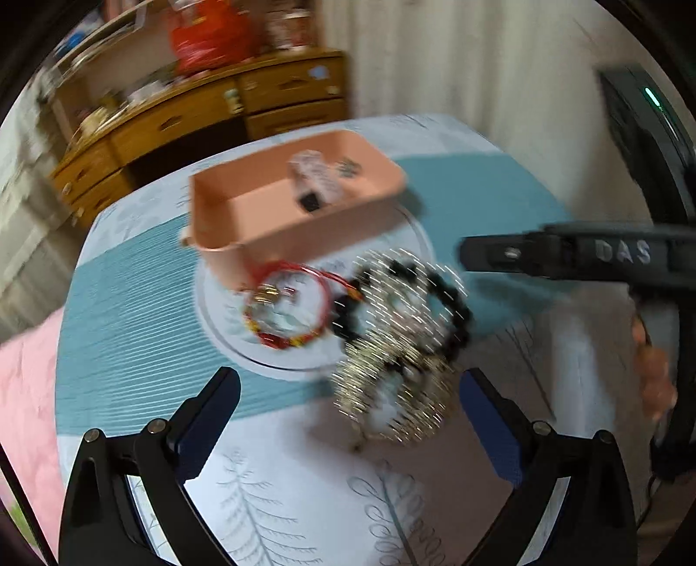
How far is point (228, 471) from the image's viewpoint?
0.130 m

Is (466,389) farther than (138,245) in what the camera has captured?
No

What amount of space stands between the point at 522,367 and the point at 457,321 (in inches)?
2.50

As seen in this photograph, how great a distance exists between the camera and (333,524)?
0.372ft

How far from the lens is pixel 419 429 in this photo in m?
0.143

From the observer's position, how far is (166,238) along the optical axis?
23.7cm

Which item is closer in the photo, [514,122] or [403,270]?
[403,270]

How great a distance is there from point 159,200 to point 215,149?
640 mm

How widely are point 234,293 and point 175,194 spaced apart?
0.207 m

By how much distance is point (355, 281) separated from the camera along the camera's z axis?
18.3 centimetres

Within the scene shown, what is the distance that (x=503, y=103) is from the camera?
12.07 inches

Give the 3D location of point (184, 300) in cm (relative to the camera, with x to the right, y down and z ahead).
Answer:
(-13.7, 0.4, 19.7)

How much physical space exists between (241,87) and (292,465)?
92.3cm

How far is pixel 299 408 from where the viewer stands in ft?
0.501

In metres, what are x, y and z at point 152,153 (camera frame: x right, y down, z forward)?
(-0.671, -0.490, 0.644)

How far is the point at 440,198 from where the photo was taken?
0.250 meters

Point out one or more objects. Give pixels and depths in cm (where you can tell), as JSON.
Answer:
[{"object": "red bangle", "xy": [283, 309]}, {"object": "white round plate", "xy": [226, 344], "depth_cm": 17.6}, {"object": "pale bracelet", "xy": [316, 174]}, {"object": "white curtain", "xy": [457, 57]}, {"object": "pink box", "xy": [279, 209], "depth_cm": 24.5}, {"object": "white leaf-print cloth", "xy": [283, 501], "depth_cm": 12.1}]

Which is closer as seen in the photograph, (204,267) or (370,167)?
(204,267)
